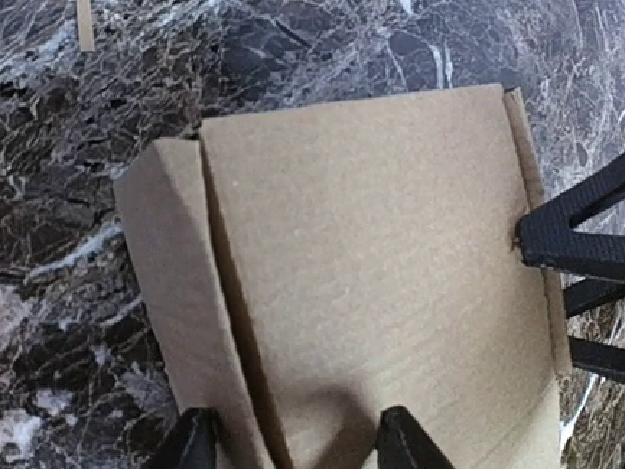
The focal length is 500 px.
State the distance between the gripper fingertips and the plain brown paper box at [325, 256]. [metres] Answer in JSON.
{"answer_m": 0.037}

